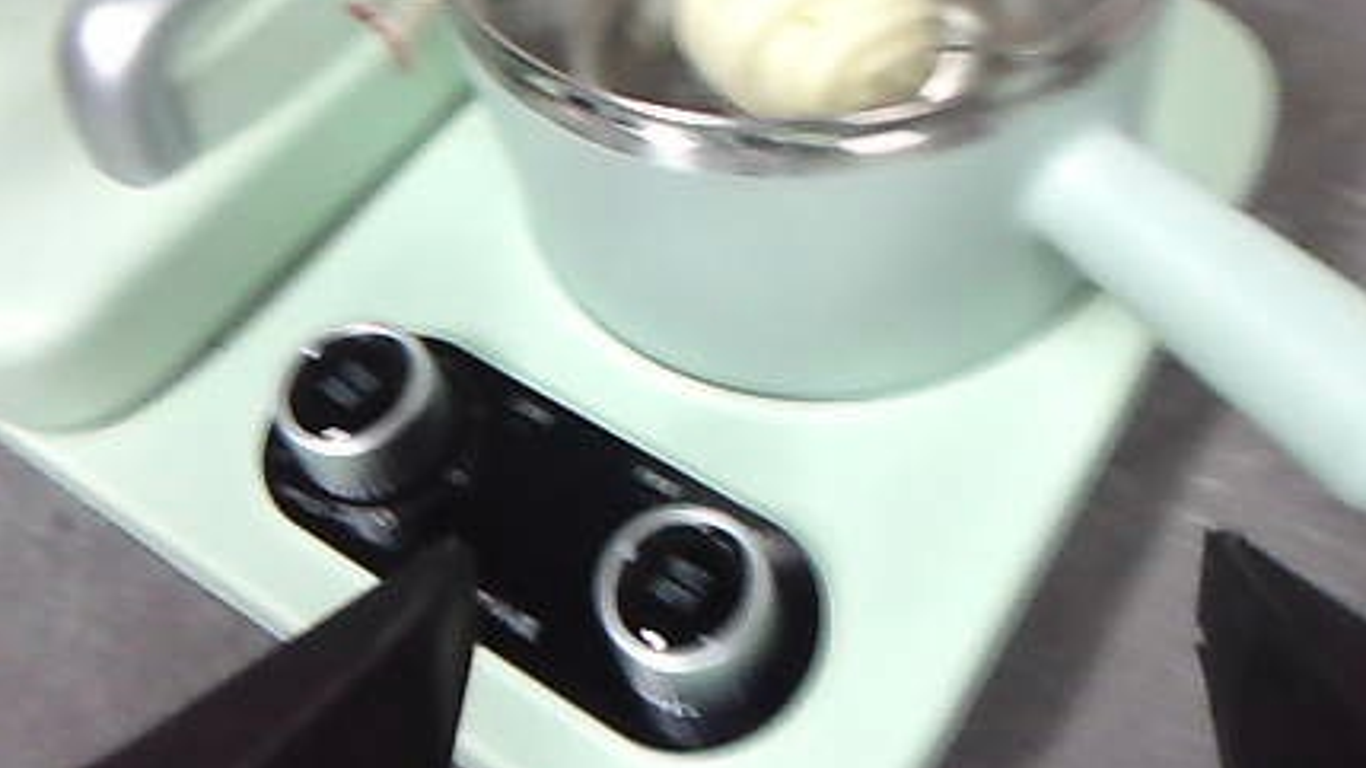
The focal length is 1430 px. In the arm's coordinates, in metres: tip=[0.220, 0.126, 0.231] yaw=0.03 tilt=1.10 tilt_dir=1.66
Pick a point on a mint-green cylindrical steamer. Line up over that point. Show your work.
Mint-green cylindrical steamer: pixel (803, 259)
Going straight down, the gripper lands: below the picture
Offset right in the picture ≈ -0.016 m
Offset up in the picture ≈ 0.119 m
Picture right, in the arm's axes = (cos(yaw), sin(yaw)) = (cos(0.03), sin(0.03)) = (1.000, 0.030)
Picture up, in the arm's axes = (-sin(yaw), cos(yaw)) = (-0.030, 1.000)
Move = offset right × picture right + offset up × picture up = -0.016 × (1.000, 0.030) + 0.119 × (-0.030, 1.000) = (-0.020, 0.119) m
Target = tip + move = (0.220, 0.126) + (-0.020, 0.119) = (0.200, 0.245) m
Distance to move = √((-0.020)² + 0.119²) = 0.121 m
Lined up to begin with (within 0.02 m)? 0.121 ≥ 0.02, so no
